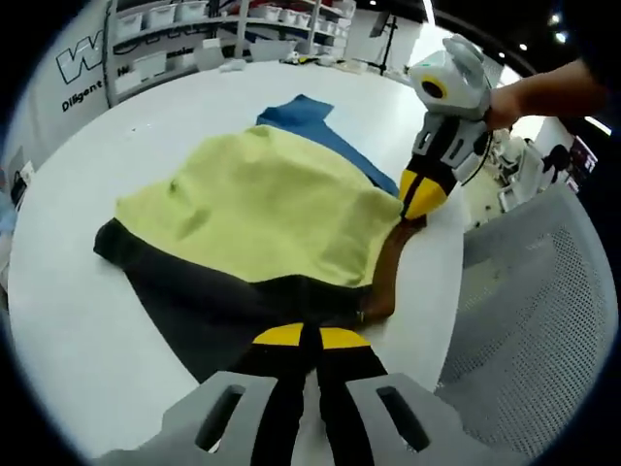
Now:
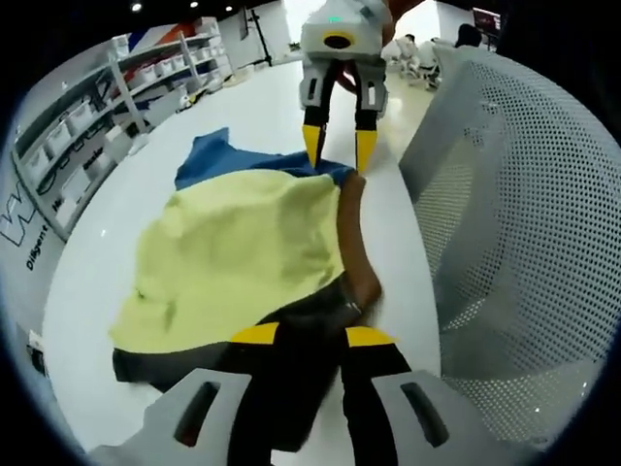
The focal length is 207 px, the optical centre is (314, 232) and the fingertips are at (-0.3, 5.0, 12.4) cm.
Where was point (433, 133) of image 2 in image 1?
[500, 230]
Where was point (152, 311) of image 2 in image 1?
[177, 209]
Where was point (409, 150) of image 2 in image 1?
[475, 230]
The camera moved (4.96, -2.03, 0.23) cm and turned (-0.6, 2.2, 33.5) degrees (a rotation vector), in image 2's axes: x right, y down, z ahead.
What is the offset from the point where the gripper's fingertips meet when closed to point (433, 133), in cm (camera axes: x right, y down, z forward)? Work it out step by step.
In image 1: (500, 230)
Lens distortion: too large to triangulate
Depth by eye ≈ 16.8 cm
Right of the camera ≈ 12.1 cm
Down from the camera ≈ -10.2 cm
From the fingertips = (right, down, depth) - fingertips = (12.1, -10.2, 16.8) - (-0.3, 5.0, 12.4) = (12.4, -15.2, 4.4) cm
Between the fingers? no
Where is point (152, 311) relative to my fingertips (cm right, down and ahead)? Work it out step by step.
In image 1: (177, 209)
Lens distortion: too large to triangulate
Depth by eye ≈ 14.7 cm
Right of the camera ≈ -16.1 cm
Down from the camera ≈ 7.8 cm
From the fingertips = (right, down, depth) - fingertips = (-16.1, 7.8, 14.7) - (-0.3, 5.0, 12.4) = (-15.8, 2.8, 2.3) cm
Between the fingers? no
